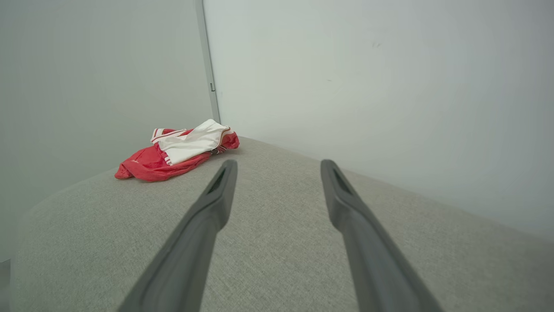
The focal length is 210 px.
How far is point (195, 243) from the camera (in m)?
0.07
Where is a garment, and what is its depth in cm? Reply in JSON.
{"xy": [183, 147], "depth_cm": 45.2}
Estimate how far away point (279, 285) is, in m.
0.21
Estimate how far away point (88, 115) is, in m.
0.62
